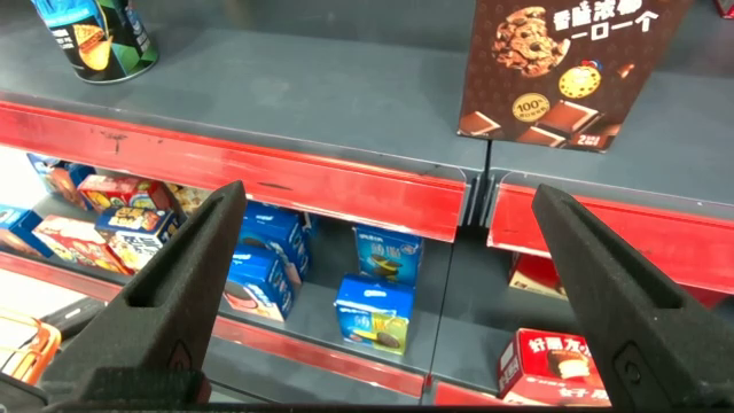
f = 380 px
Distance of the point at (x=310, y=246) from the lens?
25.7 inches
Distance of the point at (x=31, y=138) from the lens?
12.5 inches
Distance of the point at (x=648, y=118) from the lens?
9.7 inches
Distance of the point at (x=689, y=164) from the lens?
8.7 inches
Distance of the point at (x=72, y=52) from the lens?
11.6 inches
